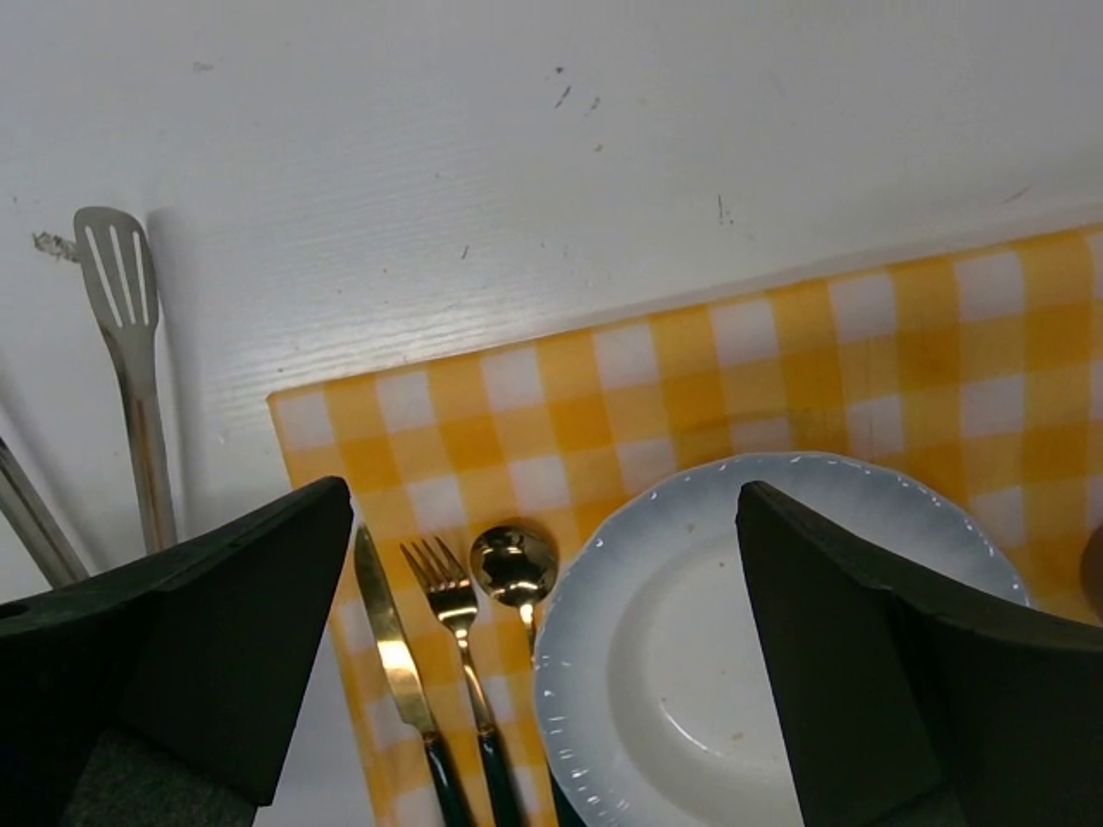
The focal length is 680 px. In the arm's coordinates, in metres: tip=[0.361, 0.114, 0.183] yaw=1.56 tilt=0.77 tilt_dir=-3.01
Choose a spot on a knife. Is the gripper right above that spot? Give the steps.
Knife: pixel (400, 667)
Going straight down, the gripper lands at: (604, 415)
Offset right in the image ≈ -0.101 m
Offset up in the image ≈ -0.128 m
Image right, in the arm's axes = (cos(yaw), sin(yaw)) = (cos(1.56), sin(1.56)) = (0.011, 1.000)
Image up, in the arm's axes = (-sin(yaw), cos(yaw)) = (-1.000, 0.011)
Move = offset right × image right + offset up × image up = -0.101 × (0.011, 1.000) + (-0.128) × (-1.000, 0.011) = (0.127, -0.102) m
Goal = tip + move = (0.361, 0.114) + (0.127, -0.102) = (0.488, 0.012) m
Distance to move = √(0.127² + (-0.102)²) = 0.163 m
Lined up (within 0.02 m)? 0.163 ≥ 0.02, so no
